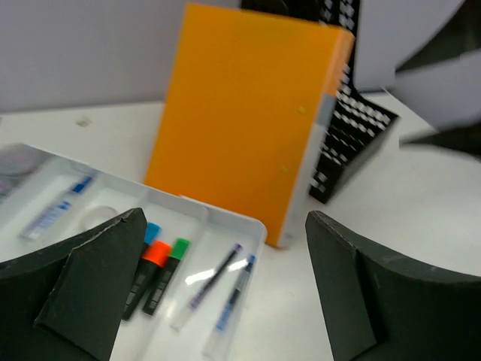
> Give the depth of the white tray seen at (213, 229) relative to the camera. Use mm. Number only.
451
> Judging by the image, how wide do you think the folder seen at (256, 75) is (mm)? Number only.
241
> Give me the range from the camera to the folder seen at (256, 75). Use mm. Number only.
419
